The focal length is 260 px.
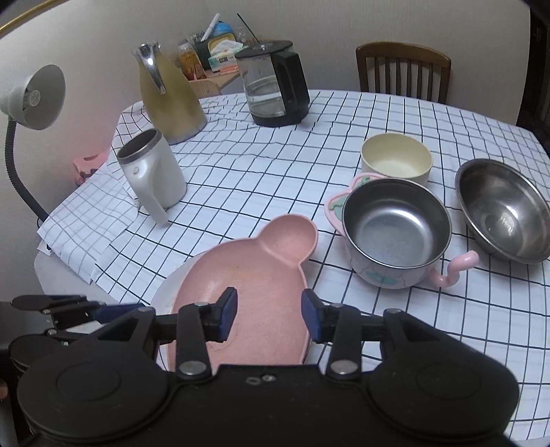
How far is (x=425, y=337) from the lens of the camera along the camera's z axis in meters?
0.070

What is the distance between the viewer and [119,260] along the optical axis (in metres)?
0.405

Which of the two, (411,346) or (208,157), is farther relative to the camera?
(208,157)

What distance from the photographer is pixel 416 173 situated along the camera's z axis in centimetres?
36.0

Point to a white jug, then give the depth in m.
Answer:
(151, 171), 0.363 m

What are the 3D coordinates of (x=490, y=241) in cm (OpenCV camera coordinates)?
(25.6, 0.8, 21.6)

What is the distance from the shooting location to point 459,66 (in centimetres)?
73.3

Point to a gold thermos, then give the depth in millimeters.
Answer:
[168,96], 516 millimeters

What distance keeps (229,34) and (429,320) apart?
4.128 feet

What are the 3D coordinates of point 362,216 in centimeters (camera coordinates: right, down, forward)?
(11.1, -2.1, 29.6)

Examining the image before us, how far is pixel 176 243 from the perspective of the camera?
39.5 centimetres

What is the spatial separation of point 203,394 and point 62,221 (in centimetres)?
61.1

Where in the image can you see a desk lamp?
[31, 100]

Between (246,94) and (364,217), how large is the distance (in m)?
0.393

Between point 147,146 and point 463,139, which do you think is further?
point 463,139

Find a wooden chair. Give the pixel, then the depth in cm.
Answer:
[403,53], 81.1 cm

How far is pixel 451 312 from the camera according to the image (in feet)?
0.761

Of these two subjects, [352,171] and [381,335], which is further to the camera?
[352,171]

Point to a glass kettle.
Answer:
(275, 86)

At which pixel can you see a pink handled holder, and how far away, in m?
(395, 234), 0.285 m

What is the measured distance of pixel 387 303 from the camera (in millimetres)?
264

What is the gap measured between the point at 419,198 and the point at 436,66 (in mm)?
1057

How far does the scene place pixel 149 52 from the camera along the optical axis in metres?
0.422
